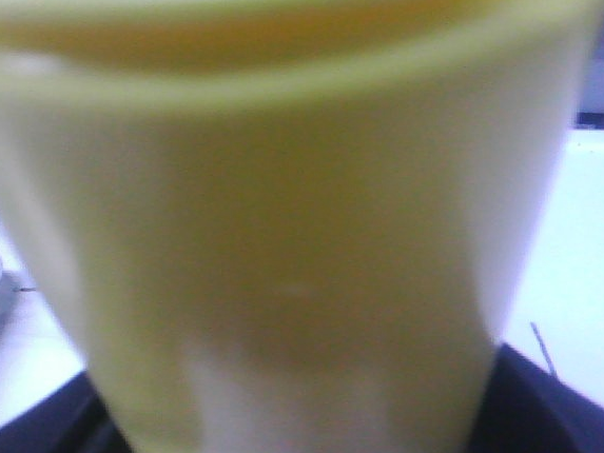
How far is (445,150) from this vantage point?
151 millimetres

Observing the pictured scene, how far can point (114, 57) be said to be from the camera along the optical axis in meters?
0.111

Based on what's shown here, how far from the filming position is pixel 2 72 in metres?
0.128

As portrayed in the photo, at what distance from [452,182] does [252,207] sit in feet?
0.344

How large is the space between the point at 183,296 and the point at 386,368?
3.1 cm

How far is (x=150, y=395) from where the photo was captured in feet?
0.247

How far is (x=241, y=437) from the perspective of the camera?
74mm

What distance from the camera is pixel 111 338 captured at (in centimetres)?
7.5

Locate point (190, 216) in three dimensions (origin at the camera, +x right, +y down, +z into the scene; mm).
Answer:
(-15, -1, 68)

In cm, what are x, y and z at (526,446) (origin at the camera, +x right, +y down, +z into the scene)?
(3.4, 3.3, 8.0)

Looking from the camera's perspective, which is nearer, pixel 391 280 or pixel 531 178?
pixel 391 280

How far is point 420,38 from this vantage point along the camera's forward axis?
17.3cm

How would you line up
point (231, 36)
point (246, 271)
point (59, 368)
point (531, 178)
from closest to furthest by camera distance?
1. point (246, 271)
2. point (231, 36)
3. point (59, 368)
4. point (531, 178)

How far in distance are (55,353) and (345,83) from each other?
0.157 metres

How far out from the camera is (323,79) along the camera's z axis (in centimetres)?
10.6

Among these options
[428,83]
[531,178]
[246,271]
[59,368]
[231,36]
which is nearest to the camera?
[246,271]

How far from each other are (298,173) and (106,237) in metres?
0.029

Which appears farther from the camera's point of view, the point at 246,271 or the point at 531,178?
the point at 531,178

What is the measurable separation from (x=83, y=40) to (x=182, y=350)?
84 mm

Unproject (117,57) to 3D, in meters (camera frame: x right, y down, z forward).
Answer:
(-0.040, -0.036, 0.111)

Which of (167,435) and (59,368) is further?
(59,368)

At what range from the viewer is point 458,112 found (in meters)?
0.171
